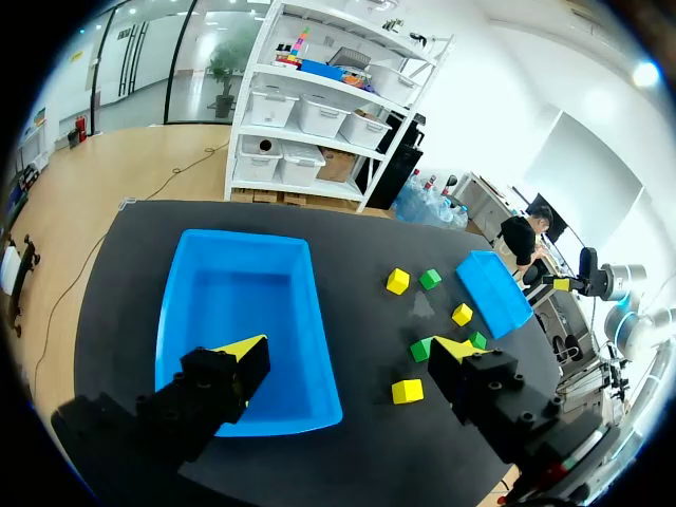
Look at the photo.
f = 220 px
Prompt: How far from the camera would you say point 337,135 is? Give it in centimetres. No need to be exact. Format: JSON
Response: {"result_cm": 146}

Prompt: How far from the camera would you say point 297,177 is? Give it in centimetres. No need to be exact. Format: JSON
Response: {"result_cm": 152}

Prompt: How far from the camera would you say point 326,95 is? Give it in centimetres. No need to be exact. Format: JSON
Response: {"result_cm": 143}

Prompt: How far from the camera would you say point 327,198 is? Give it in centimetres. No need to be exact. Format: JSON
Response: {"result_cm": 188}

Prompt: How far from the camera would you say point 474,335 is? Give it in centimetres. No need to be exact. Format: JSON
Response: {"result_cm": 38}

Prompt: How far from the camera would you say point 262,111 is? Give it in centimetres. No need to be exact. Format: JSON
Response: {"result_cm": 107}

